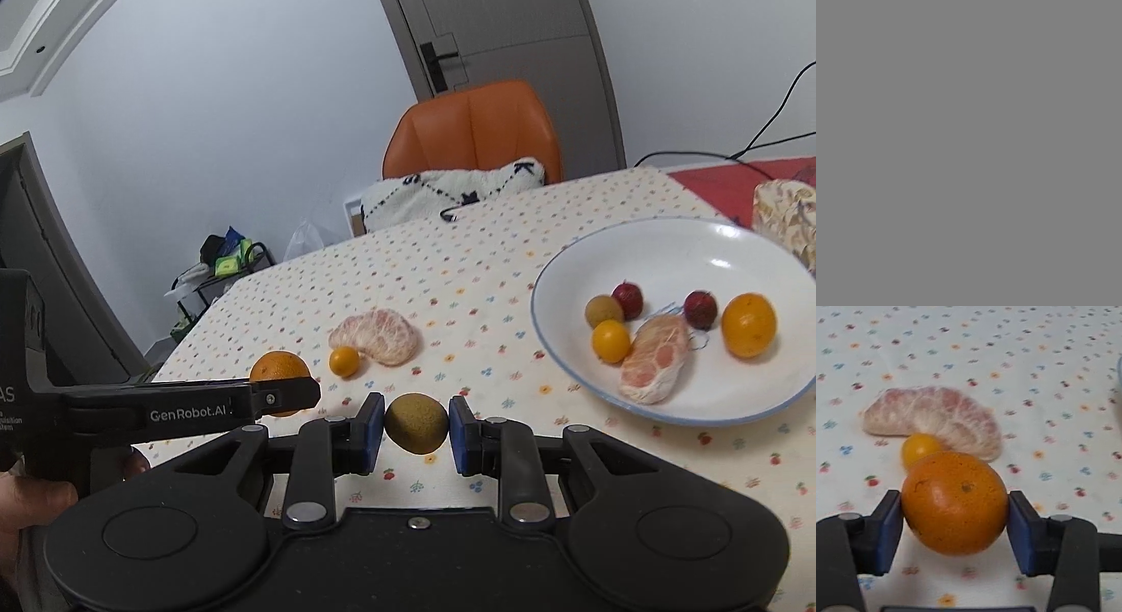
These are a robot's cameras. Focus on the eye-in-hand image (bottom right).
Q1. Camera-wise, the orange located at column 953, row 503 or the peeled pomelo segment located at column 931, row 420, which is closer?
A1. orange

Q2. gripper aperture needed for the orange located at column 953, row 503, in cm? Round it. Leave out the unit.
A2. 4

Q3. How far would I have to move to get from the orange located at column 953, row 503 to the peeled pomelo segment located at column 931, row 420 in a straight line, in cm? Round it. Leave out the unit.
A3. 12

